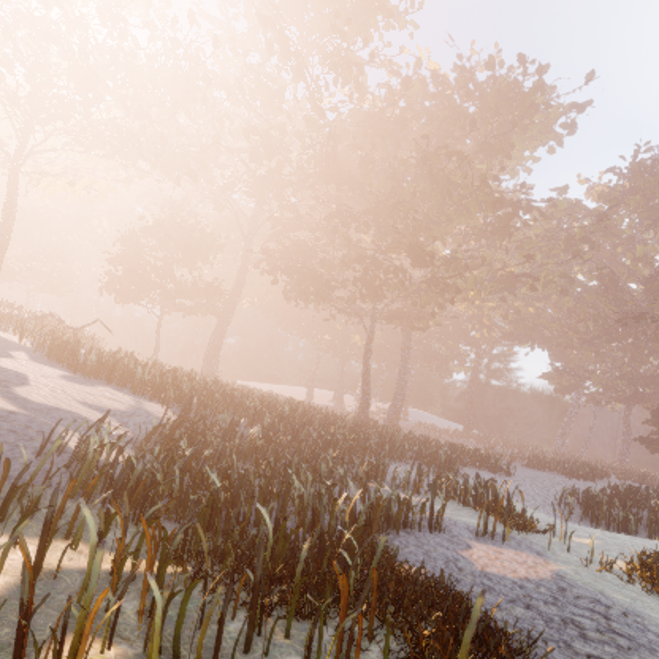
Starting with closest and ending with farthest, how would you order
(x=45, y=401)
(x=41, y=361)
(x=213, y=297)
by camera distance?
(x=45, y=401) < (x=41, y=361) < (x=213, y=297)

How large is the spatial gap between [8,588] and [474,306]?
55129 mm

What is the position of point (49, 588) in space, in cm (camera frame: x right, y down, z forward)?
(-312, 289, 516)

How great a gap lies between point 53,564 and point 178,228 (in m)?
35.7

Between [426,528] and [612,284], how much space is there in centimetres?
4594

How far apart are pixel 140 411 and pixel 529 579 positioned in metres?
13.0

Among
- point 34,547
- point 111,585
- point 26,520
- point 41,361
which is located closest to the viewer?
point 26,520

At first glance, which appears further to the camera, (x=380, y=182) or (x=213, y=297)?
(x=213, y=297)

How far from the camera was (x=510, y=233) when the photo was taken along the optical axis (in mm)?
42675

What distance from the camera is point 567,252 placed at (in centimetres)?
4740

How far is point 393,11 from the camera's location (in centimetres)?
4587

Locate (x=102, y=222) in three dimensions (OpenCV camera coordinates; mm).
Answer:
(-24975, -11325, 55851)

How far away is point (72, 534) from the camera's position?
6646 millimetres

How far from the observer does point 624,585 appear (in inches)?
383

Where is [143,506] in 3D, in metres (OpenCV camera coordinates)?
(-3.07, 2.93, 7.88)

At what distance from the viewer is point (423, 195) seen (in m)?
40.6

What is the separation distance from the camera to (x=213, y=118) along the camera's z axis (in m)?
34.6

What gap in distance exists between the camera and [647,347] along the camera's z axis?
55.5m

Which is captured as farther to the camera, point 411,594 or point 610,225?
point 610,225

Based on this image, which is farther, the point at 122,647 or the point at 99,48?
the point at 99,48

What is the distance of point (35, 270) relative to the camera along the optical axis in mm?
51630

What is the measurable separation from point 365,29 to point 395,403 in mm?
31834

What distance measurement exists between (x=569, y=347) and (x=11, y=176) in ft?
177
